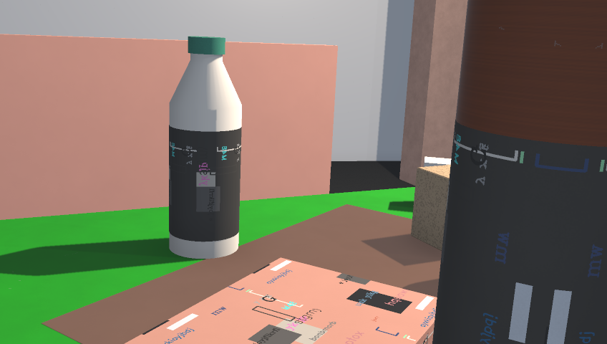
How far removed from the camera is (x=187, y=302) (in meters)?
0.444

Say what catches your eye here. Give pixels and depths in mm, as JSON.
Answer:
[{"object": "bottle", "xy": [205, 155], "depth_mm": 507}]

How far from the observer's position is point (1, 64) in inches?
31.85

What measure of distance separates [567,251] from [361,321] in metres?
0.160

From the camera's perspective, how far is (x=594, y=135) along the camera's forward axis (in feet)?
0.767

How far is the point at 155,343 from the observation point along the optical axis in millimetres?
340

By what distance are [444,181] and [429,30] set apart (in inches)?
120.90

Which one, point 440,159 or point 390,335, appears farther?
point 440,159

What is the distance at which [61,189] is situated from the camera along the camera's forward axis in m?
0.875

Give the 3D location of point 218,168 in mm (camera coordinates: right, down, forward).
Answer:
(-69, -3, 513)

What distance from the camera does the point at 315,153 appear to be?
1034mm

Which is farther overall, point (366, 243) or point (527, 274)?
point (366, 243)

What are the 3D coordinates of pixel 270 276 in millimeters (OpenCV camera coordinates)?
(-23, 72, 438)

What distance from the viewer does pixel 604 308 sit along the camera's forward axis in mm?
250

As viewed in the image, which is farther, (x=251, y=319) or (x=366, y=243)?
(x=366, y=243)

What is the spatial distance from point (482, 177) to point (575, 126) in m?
0.041

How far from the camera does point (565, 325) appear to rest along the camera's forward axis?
251 mm

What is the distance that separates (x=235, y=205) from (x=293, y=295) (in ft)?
0.477
